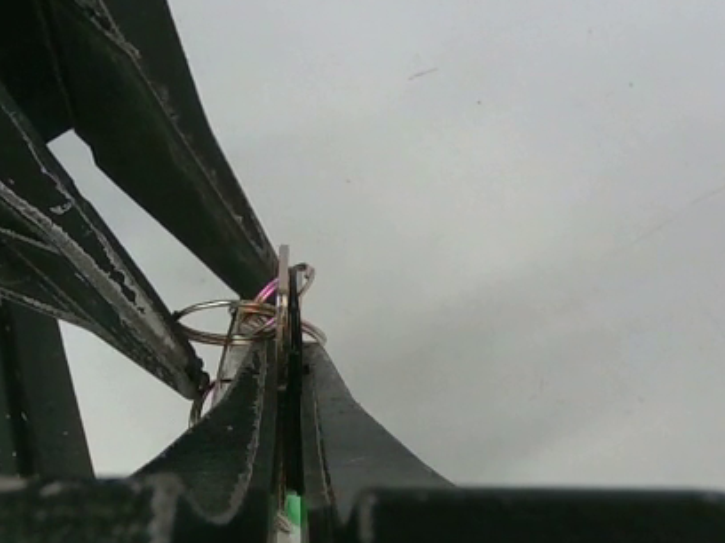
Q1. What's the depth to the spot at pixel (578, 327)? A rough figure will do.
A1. approx. 43 cm

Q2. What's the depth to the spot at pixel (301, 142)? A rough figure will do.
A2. approx. 51 cm

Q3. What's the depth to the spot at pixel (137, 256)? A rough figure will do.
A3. approx. 45 cm

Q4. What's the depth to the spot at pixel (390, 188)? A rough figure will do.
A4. approx. 48 cm

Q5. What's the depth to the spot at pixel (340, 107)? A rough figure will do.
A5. approx. 53 cm

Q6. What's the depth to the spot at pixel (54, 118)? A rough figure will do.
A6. approx. 17 cm

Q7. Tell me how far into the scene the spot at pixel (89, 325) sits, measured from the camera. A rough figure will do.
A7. approx. 15 cm

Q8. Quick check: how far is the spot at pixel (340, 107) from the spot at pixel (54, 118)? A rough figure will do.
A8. approx. 37 cm

